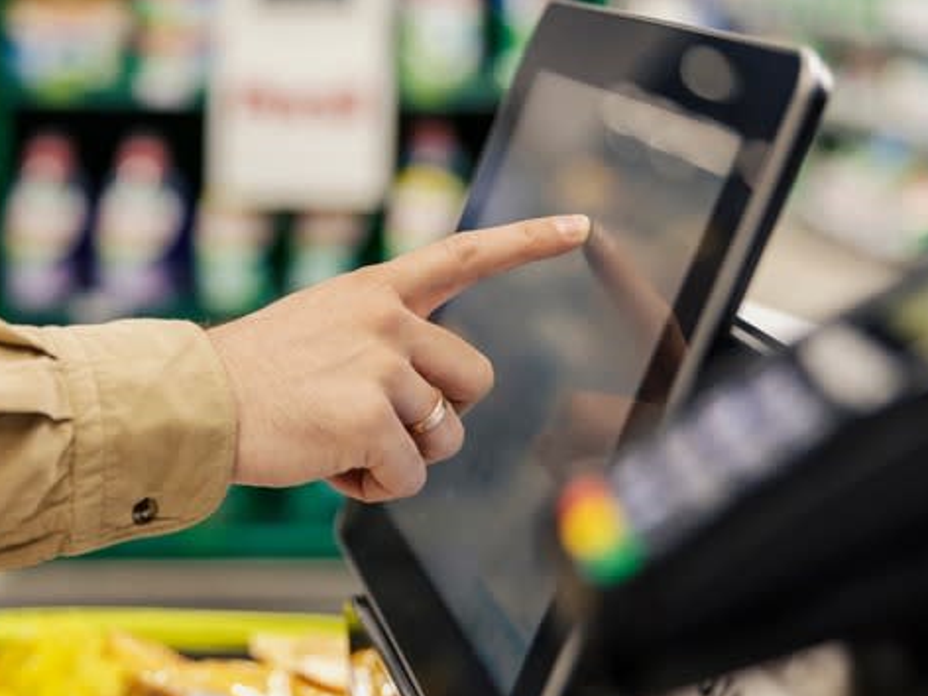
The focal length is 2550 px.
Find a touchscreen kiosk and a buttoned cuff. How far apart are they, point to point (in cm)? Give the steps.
Touchscreen kiosk: pixel (577, 350), depth ≈ 121.2 cm
Buttoned cuff: pixel (144, 427), depth ≈ 119.8 cm
Difference in the image plane ≈ 20.8 cm
Depth difference = 121.2 - 119.8 = 1.4 cm
Total distance = sqrt(difference in the image plane^2 + depth difference^2) = sqrt(20.8^2 + 1.4^2) = 20.8 cm
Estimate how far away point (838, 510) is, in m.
0.81
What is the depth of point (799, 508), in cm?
82.0
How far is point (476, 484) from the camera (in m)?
1.29
